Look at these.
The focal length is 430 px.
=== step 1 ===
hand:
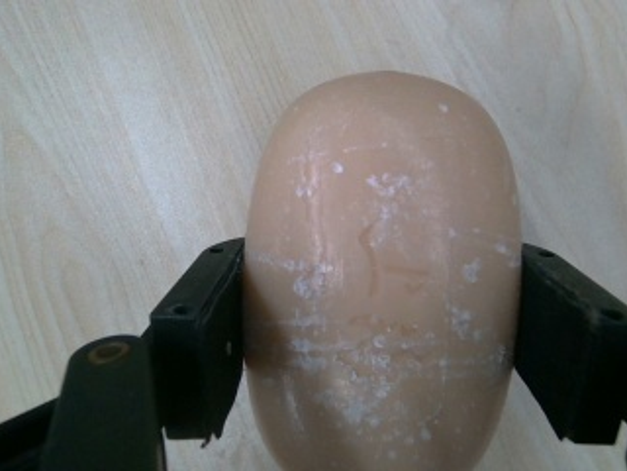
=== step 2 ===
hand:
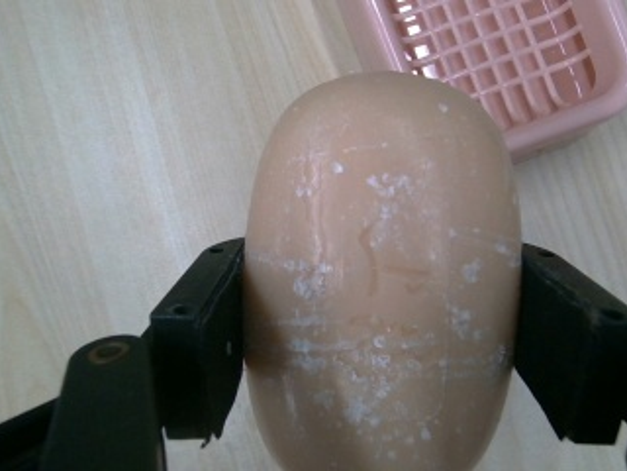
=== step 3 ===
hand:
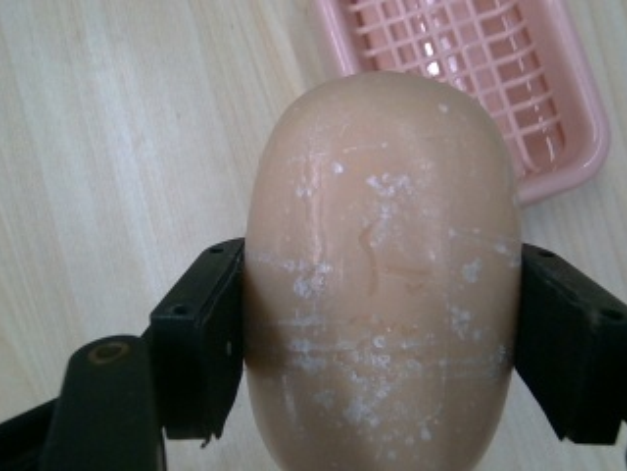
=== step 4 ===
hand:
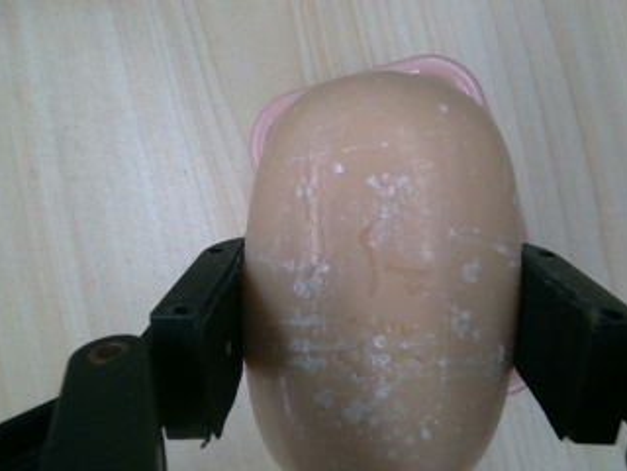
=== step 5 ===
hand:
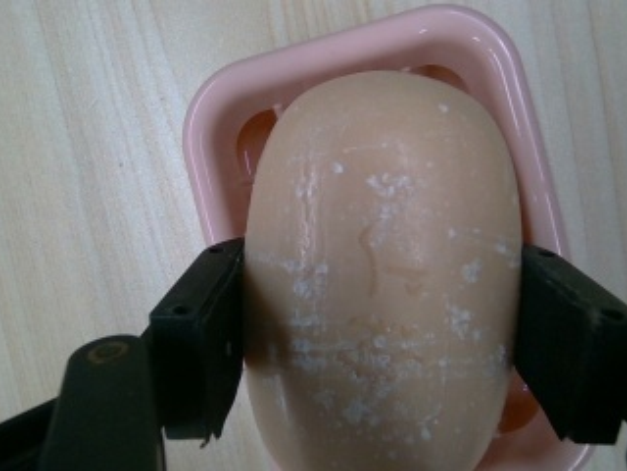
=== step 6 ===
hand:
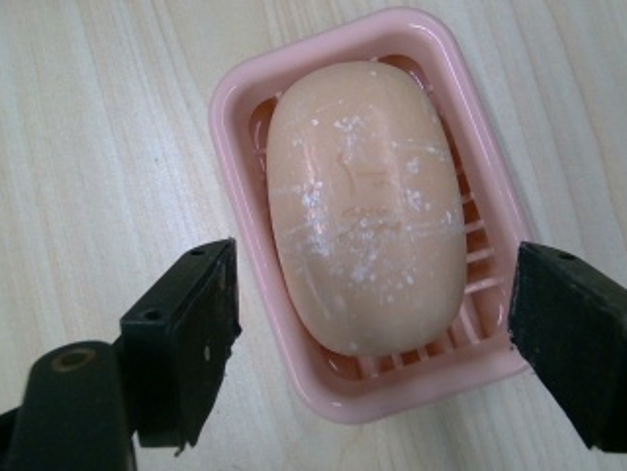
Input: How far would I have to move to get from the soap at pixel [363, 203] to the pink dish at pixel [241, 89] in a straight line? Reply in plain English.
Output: The vector from the soap at pixel [363, 203] to the pink dish at pixel [241, 89] has a length of 2.3 inches.
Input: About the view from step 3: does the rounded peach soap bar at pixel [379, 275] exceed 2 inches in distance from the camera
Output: yep
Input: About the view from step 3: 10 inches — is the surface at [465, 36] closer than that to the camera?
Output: yep
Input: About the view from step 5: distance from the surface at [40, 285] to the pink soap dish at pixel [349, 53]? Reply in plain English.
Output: Taking depth into account, the surface at [40, 285] and the pink soap dish at pixel [349, 53] are 5.1 inches apart.
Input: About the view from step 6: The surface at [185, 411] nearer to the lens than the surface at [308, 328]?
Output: yep
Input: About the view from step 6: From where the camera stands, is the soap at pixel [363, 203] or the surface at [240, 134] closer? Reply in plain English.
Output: The soap at pixel [363, 203] and the surface at [240, 134] differ in depth, and the closer of them is the soap at pixel [363, 203].
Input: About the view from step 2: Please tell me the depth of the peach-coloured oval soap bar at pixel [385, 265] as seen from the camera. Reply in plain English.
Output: The z-distance from the camera to the peach-coloured oval soap bar at pixel [385, 265] is 2.8 inches.
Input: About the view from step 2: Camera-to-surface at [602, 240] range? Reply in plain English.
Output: The depth at the surface at [602, 240] is 6.6 inches.
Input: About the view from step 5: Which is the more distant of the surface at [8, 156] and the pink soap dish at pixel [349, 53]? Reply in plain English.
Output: Of the surface at [8, 156] and the pink soap dish at pixel [349, 53], the camera is farther from the surface at [8, 156].
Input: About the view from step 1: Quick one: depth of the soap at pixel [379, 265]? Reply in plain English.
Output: Measured from the camera, the soap at pixel [379, 265] is 2.8 inches away.
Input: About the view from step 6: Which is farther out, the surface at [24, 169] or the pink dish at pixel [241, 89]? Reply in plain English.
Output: Of the surface at [24, 169] and the pink dish at pixel [241, 89], the camera is farther from the surface at [24, 169].
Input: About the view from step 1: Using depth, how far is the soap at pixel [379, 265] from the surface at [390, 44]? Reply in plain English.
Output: The 3D distance between the soap at pixel [379, 265] and the surface at [390, 44] comes to 4.0 inches.
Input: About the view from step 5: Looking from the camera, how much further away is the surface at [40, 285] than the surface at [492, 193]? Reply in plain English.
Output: The surface at [40, 285] sits deeper in the scene than the surface at [492, 193], by 3.0 inches.
